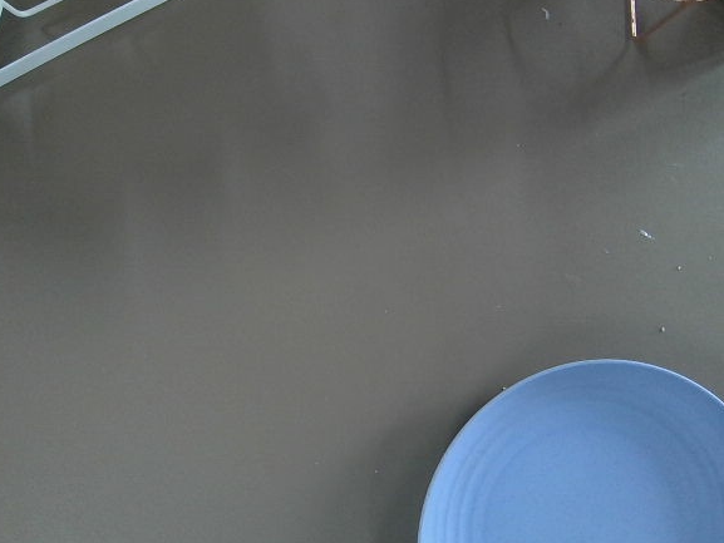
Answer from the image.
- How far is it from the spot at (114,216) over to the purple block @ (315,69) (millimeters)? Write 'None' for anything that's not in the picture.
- None
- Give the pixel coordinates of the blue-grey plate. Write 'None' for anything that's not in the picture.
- (597,475)
